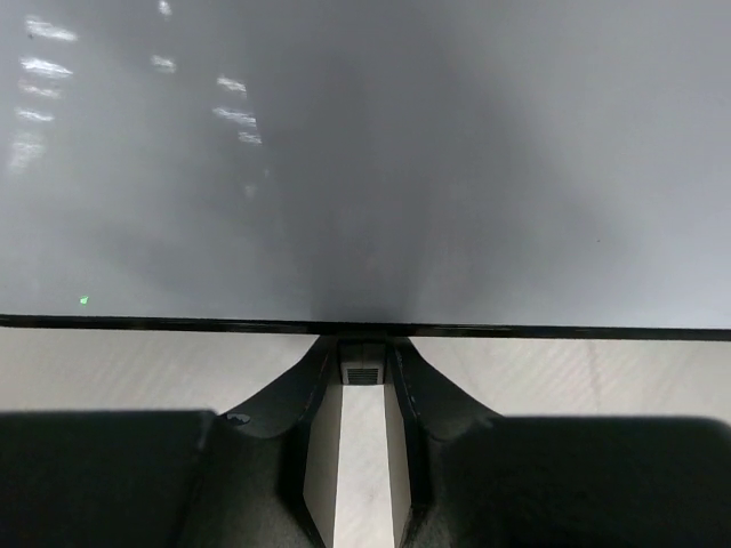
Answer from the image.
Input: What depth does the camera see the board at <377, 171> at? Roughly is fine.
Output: The distance between the camera and the board at <377, 171> comes out to 144 millimeters.
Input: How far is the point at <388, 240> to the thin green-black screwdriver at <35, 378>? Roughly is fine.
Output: I don't see a thin green-black screwdriver.
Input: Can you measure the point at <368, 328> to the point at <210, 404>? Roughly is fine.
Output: The direct distance between the point at <368, 328> and the point at <210, 404> works out to 65 millimeters.
